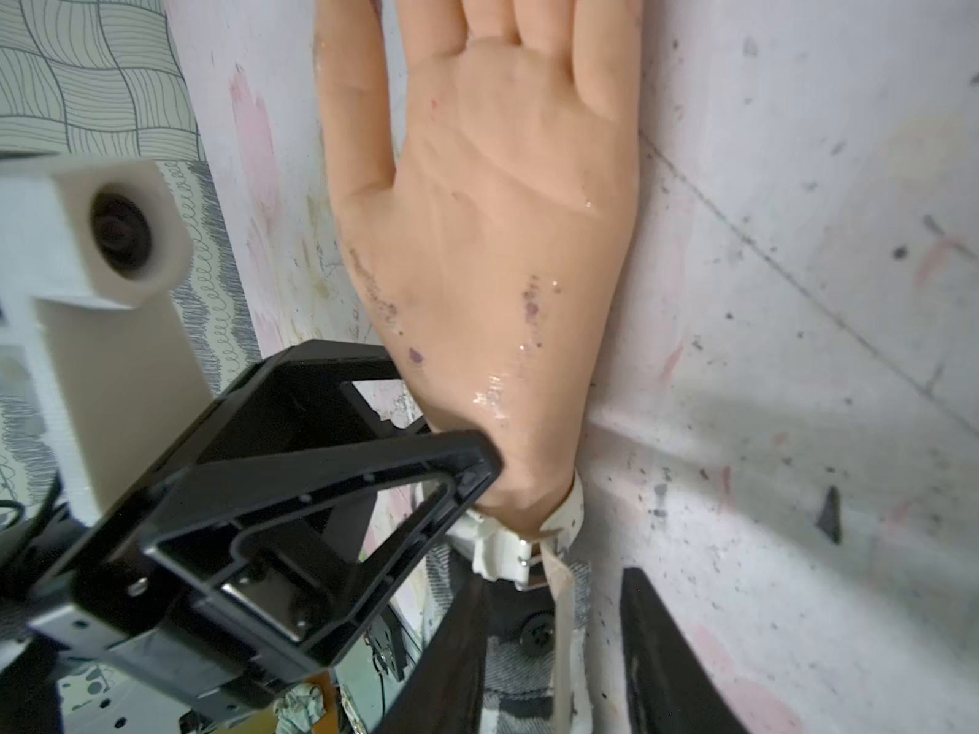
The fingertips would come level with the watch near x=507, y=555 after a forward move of 2.8 centimeters.
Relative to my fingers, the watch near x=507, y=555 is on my left.
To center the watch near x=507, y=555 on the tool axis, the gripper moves 1.4 centimeters left and 2.1 centimeters down.
